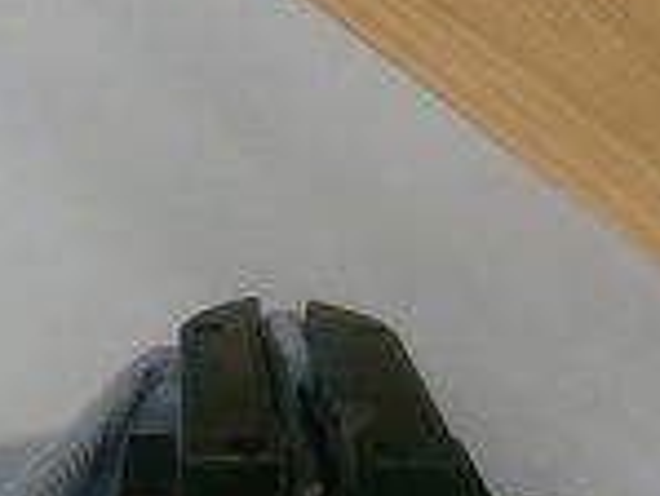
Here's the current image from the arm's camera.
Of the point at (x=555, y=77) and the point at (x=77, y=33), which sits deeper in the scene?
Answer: the point at (x=555, y=77)
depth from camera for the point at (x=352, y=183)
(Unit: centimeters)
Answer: ~21.5 cm
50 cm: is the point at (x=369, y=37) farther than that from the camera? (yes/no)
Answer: no
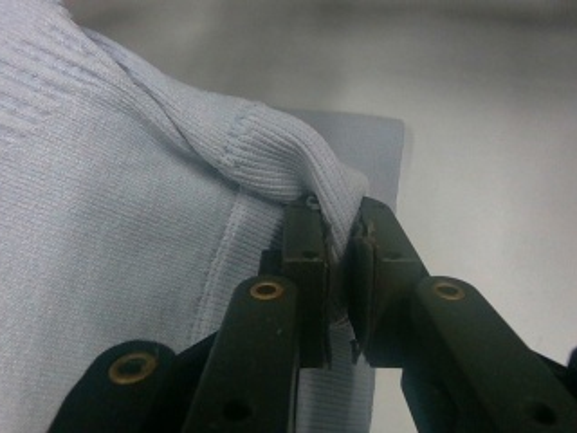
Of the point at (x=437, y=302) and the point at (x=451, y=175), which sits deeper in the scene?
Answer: the point at (x=451, y=175)
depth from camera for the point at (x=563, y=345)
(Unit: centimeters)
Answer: ~13.1 cm
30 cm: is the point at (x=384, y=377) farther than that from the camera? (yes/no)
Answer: no
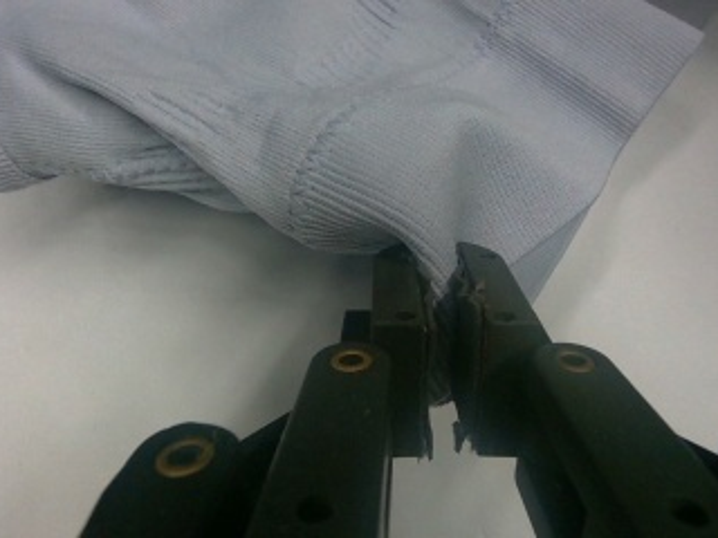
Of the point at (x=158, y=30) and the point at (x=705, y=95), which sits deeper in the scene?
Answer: the point at (x=705, y=95)
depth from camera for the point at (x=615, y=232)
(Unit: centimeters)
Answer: ~16.3 cm
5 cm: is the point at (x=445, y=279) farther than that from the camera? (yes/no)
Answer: yes
